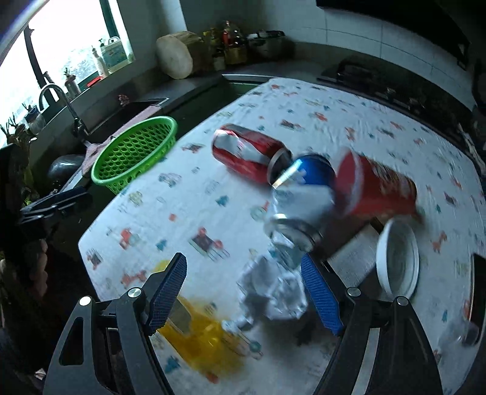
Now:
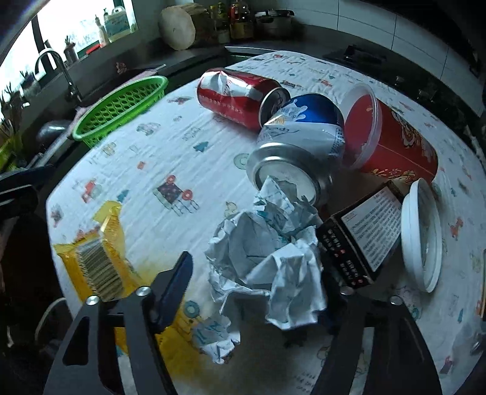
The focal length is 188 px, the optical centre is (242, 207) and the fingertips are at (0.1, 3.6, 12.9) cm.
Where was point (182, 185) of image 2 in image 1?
[212, 236]
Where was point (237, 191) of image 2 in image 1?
[256, 240]
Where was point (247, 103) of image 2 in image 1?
[257, 167]
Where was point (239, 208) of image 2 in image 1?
[258, 252]
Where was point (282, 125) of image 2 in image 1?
[287, 189]
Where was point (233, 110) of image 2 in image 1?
[245, 170]
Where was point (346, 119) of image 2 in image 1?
[337, 174]
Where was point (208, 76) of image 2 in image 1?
[221, 135]
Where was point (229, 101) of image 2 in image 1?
[242, 163]
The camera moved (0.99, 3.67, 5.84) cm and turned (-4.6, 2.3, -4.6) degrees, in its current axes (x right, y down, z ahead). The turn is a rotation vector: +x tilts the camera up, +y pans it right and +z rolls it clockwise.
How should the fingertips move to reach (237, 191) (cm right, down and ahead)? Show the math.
In image 1: (256, 240)
Lens distortion: small
Without the rotation = (256, 240) rotated by (4.6, -2.3, 4.6) degrees = (246, 225)
Disparity in y = 225 − 191 = 34 px
Pixels from centre = 225 − 207 = 18 px
Depth = (focal length × move down − pixels from centre × move ahead) ÷ disparity = (188 × 3.67 − 18 × 5.84) ÷ 34 = (689.96 − 105.12) ÷ 34 = 584.84 ÷ 34 = 17.2 cm
Right of the camera = (x − centre x) × depth ÷ focal length = (237 − 242) × 17.2 ÷ 188 = -0.5 cm
Down from the camera = (y − centre y) × depth ÷ focal length = (191 − 207) × 17.2 ÷ 188 = -1.5 cm
From the fingertips = (right, down, depth) − fingertips = (-0.5, -1.5, 17.2) − (0.1, 3.6, 12.9) = (-0.6, -5.1, 4.3) cm
If I closed now, would that point be between the fingertips? no
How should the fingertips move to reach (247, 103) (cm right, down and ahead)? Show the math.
In image 1: (257, 167)
Lens distortion: too large to triangulate
Estimated depth ≈ 16.6 cm
Right of the camera ≈ 0.5 cm
Down from the camera ≈ -10.3 cm
From the fingertips = (right, down, depth) − fingertips = (0.5, -10.3, 16.6) − (0.1, 3.6, 12.9) = (0.4, -13.9, 3.7) cm
If I closed now, would that point be between the fingertips? no
